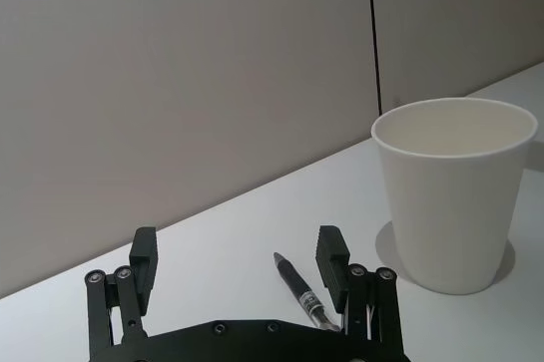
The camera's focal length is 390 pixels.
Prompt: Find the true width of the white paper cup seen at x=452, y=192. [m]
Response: about 0.081 meters

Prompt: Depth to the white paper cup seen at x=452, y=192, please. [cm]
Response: about 22.1 centimeters

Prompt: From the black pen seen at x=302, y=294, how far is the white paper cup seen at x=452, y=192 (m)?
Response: about 0.122 meters

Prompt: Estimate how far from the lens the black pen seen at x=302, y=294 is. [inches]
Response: about 11.0 inches

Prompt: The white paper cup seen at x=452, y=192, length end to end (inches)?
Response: about 5.0 inches

